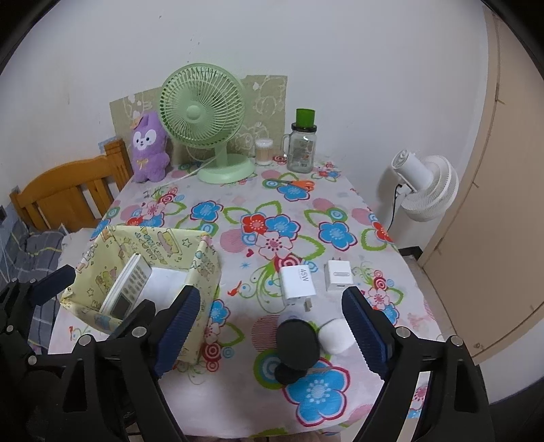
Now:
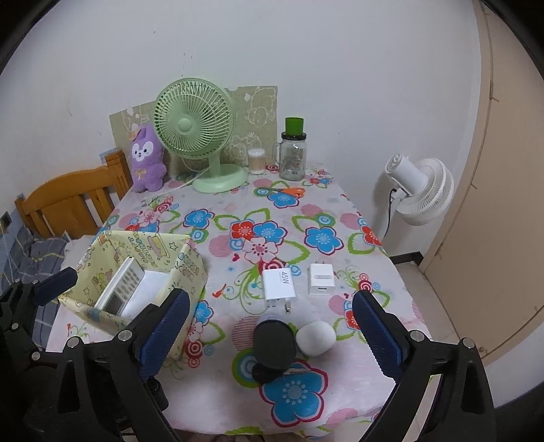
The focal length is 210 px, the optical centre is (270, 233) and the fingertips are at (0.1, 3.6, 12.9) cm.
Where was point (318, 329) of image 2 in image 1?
[338, 327]
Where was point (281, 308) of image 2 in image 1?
[300, 306]
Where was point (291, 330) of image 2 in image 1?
[313, 329]
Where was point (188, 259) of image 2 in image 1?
[205, 257]
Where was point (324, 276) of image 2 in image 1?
[343, 273]
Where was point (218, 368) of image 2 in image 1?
[239, 370]
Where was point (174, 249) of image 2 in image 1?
[187, 245]
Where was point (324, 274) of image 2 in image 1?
[342, 271]
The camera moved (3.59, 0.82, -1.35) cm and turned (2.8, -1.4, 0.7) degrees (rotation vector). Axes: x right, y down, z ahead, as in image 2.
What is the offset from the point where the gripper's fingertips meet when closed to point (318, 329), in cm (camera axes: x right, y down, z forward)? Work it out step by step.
Same point in image 1: (338, 327)
Lens distortion: too large to triangulate
Estimated depth ≈ 25.6 cm
Right of the camera ≈ 6.6 cm
Down from the camera ≈ 12.9 cm
From the fingertips = (right, down, depth) − fingertips = (6.6, 12.9, 25.6) − (0.1, 3.6, 12.9) = (6.5, 9.3, 12.7) cm
Would closing now pinch that exact spot? no
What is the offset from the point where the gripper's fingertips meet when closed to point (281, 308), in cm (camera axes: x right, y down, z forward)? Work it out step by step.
Same point in image 1: (300, 306)
Lens distortion: small
Corrected for the turn = (300, 306) rotated by (-2.8, 1.4, -0.7) degrees = (307, 318)
Parallax in x = 307 − 281 = 26 px
Pixels from centre = 307 − 270 = 37 px
Depth = (focal length × move right − pixels from centre × move ahead) ÷ parallax = (210 × 3.59 − 37 × (-1.35)) ÷ 26 = (753.9 − (-49.95)) ÷ 26 = 803.85 ÷ 26 = 30.9 cm
Right of the camera ≈ 1.7 cm
Down from the camera ≈ 11.7 cm
From the fingertips = (right, down, depth) − fingertips = (1.7, 11.7, 30.9) − (0.1, 3.6, 12.9) = (1.6, 8.1, 18.0) cm
Would closing now pinch that exact spot? no
